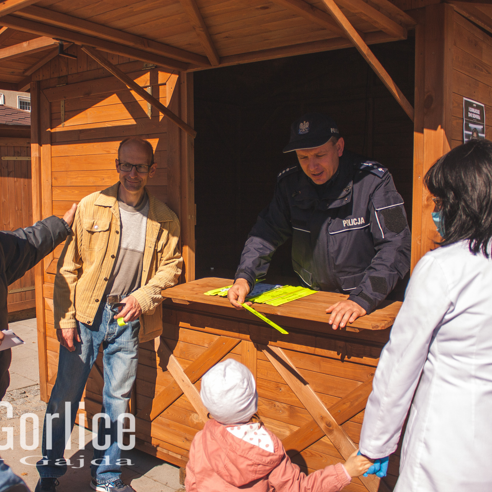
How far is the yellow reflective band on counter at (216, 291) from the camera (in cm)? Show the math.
Opposite edges: (204, 293), (232, 286)
True span ≈ 19.3 cm
Span in the image = √((232 − 204)² + (293 − 286)²) = 29 px
Focal length ≈ 500 px
Depth = focal length × true span / span in the image = 500 × 19.3 / 29 = 332.8 cm
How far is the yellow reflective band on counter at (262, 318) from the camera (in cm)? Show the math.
Opposite edges: (241, 303), (287, 334)
True span ≈ 31.0 cm
Span in the image = √((287 − 241)² + (334 − 303)²) = 55 px
Depth = focal length × true span / span in the image = 500 × 31.0 / 55 = 281.8 cm
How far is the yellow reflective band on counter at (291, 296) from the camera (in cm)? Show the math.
Opposite edges: (264, 302), (317, 291)
True span ≈ 32.9 cm
Span in the image = √((317 − 264)² + (302 − 291)²) = 54 px
Depth = focal length × true span / span in the image = 500 × 32.9 / 54 = 304.6 cm
